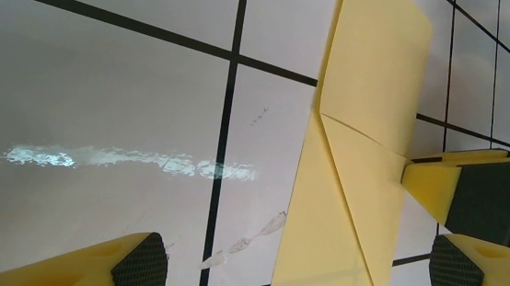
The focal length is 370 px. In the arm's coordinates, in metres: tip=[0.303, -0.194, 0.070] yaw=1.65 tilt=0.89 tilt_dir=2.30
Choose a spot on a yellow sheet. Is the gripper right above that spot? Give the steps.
Yellow sheet: pixel (336, 253)
Spot straight below the gripper: (183, 210)
Gap right in the image ≈ 0.089 m
Gap up in the image ≈ -0.036 m
Image right, in the arm's axes = (cos(yaw), sin(yaw)) = (cos(1.65), sin(1.65)) = (-0.079, 0.997)
Image up, in the arm's axes = (-sin(yaw), cos(yaw)) = (-0.997, -0.079)
Move = gap right × image right + gap up × image up = 0.089 × (-0.079, 0.997) + (-0.036) × (-0.997, -0.079) = (0.029, 0.092) m
Goal = tip + move = (0.303, -0.194) + (0.029, 0.092) = (0.332, -0.102) m
Length of the move = √(0.029² + 0.092²) = 0.096 m
Lined up (within 0.02 m)? 0.096 ≥ 0.02, so no
